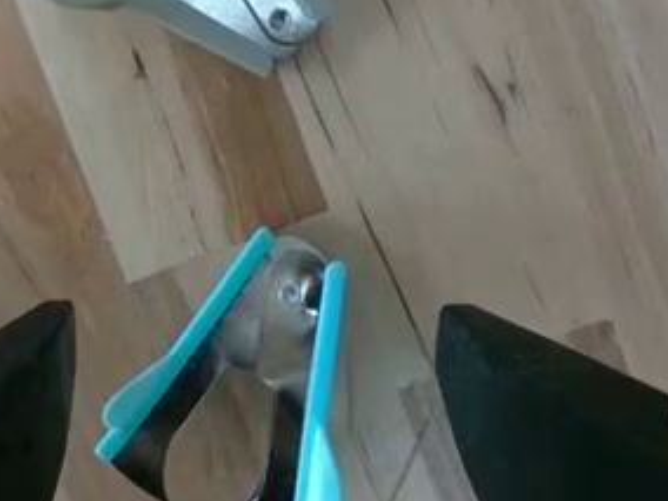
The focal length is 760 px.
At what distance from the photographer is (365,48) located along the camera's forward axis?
15.2cm

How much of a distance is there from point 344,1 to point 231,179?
0.042m

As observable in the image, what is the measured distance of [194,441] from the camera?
0.161 metres

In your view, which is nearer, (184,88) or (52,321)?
(52,321)

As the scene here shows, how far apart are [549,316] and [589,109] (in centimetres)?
4.1

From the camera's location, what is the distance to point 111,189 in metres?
0.152

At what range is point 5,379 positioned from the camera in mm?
75

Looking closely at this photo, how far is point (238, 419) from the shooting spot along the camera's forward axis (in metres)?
0.161

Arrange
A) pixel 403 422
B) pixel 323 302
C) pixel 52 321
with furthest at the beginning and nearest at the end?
pixel 403 422, pixel 323 302, pixel 52 321

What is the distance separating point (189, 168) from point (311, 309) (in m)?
0.038

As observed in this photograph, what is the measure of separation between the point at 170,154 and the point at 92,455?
0.067 m

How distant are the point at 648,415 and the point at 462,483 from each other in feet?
0.306

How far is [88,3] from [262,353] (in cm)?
7.0

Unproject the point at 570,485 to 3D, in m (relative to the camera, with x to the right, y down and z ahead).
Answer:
(0.023, 0.024, 0.083)

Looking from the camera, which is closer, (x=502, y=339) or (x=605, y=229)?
(x=502, y=339)

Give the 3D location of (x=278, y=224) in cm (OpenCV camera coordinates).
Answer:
(-1.2, -0.5, 15.6)

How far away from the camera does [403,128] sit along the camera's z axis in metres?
0.155

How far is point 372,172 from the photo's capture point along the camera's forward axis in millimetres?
156

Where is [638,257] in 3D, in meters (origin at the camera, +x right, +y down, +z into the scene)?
(0.059, 0.001, 0.163)

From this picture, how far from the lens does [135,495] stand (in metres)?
0.162

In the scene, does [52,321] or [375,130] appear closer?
[52,321]

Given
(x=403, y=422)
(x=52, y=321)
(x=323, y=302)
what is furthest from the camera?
(x=403, y=422)

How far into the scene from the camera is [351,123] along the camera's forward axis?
15.4cm
